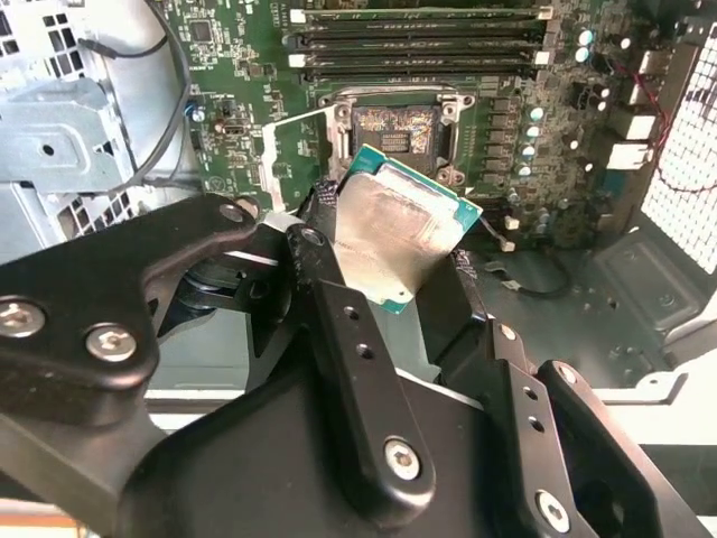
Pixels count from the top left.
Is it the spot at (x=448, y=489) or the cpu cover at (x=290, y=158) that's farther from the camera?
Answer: the cpu cover at (x=290, y=158)
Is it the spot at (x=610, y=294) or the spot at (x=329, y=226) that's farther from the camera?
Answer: the spot at (x=610, y=294)
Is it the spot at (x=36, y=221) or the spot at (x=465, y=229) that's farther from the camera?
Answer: the spot at (x=36, y=221)
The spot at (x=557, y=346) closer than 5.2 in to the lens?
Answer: no
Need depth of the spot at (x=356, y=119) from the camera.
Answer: 11.7 in
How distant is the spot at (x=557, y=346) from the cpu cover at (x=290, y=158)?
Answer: 8.6 in
